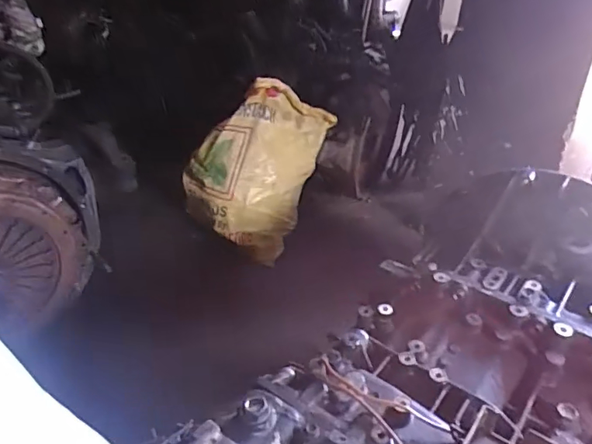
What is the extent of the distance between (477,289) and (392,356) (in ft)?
0.712

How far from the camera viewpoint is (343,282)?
187.8cm

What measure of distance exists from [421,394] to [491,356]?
0.433ft

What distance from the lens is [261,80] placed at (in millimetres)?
1469

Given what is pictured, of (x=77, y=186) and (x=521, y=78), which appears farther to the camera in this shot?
(x=521, y=78)

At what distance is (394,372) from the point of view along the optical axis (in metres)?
0.763

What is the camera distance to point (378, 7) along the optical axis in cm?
173.7

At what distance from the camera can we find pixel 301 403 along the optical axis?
2.121 ft

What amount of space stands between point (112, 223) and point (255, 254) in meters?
0.648

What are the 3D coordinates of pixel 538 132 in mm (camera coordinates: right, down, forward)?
(747, -277, 1529)

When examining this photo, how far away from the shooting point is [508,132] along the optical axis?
60.55 inches

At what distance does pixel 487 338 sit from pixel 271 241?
0.924 metres

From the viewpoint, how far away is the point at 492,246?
101.1 cm

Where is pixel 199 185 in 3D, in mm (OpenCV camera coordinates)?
(-317, -122, 1636)

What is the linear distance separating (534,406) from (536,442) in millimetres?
131

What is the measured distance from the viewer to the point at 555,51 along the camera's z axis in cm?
146.9

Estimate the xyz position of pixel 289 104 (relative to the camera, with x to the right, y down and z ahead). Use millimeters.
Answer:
(-20, -374, 1578)

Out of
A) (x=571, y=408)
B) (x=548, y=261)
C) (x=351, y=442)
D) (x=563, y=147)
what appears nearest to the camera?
(x=351, y=442)

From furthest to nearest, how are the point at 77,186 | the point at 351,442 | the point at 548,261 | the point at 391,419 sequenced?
the point at 77,186
the point at 548,261
the point at 391,419
the point at 351,442

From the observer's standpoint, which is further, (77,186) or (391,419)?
(77,186)

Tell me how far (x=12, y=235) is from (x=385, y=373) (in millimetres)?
838

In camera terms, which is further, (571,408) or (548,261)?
(548,261)

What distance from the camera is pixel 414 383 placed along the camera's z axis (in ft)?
2.503
